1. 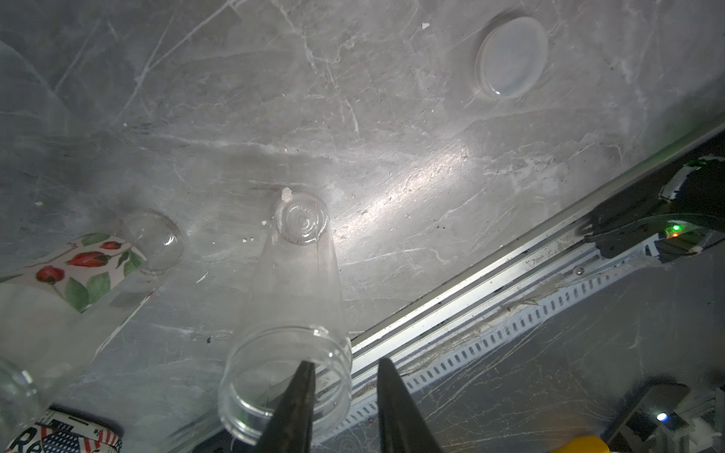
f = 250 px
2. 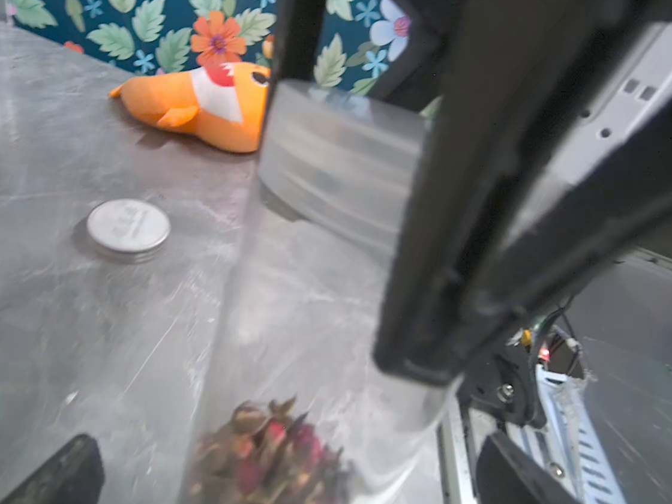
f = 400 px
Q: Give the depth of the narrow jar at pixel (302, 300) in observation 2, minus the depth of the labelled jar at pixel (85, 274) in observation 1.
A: -3.7 inches.
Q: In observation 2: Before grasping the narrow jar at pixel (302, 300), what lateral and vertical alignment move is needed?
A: Right 0.0 inches, up 1.7 inches.
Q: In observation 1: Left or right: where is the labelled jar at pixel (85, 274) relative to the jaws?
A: Left.
